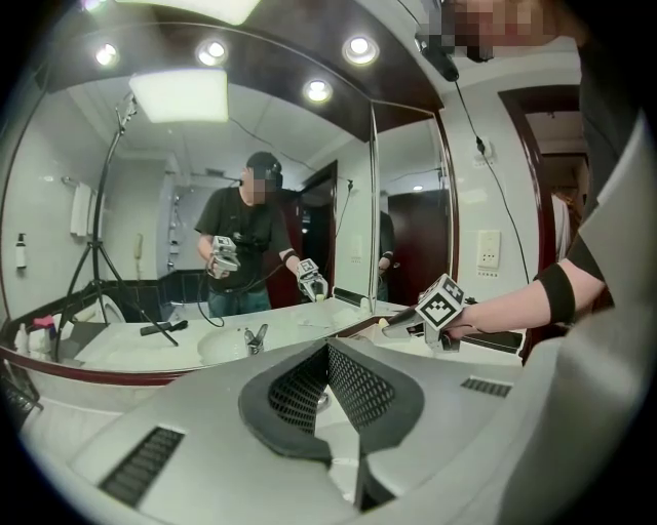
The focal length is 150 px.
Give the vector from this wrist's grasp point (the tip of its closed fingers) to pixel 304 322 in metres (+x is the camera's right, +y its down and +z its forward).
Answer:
(-0.118, 0.289, 0.685)

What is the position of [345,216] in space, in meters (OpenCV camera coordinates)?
(0.154, -0.319, 1.127)

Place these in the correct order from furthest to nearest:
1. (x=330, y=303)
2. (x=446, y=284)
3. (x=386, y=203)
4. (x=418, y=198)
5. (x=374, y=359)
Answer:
(x=330, y=303)
(x=386, y=203)
(x=418, y=198)
(x=446, y=284)
(x=374, y=359)

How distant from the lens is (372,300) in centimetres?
61.1

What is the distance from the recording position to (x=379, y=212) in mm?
590

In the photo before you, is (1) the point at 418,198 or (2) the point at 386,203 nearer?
(1) the point at 418,198

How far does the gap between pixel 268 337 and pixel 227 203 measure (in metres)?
0.692

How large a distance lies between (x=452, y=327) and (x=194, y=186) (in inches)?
104.44

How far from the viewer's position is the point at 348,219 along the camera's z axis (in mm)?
1107

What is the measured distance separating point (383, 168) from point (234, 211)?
92.0cm

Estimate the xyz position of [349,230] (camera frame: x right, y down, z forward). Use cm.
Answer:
(17.9, -21.2, 109.9)

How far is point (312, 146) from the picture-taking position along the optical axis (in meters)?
1.228

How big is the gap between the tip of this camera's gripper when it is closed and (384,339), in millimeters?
612

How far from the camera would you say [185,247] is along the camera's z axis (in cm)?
164.6

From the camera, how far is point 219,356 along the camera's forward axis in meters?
0.454

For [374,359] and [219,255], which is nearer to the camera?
[374,359]

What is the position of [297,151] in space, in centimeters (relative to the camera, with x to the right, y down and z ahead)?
(-26.6, -104.7, 130.4)

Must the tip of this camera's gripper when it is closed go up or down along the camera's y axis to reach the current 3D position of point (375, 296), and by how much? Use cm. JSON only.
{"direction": "down", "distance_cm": 9.9}

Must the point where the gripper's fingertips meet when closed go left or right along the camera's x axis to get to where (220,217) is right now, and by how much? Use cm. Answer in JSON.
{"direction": "left", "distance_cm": 54.2}

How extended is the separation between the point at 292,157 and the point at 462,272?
1.691 metres

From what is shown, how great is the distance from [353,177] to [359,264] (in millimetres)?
629

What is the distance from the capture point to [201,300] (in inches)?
73.62

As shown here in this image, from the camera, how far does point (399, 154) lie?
0.776 metres

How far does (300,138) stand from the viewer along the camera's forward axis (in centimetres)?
112.3

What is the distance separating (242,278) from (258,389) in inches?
36.43

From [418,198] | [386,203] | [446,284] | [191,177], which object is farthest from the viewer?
[191,177]
